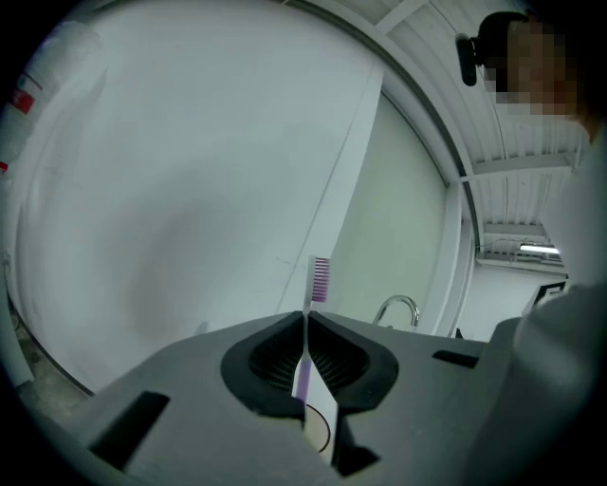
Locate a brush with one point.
(319, 282)

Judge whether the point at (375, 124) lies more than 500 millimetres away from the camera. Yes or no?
Yes.

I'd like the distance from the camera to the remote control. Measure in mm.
There isn't a remote control in this view.

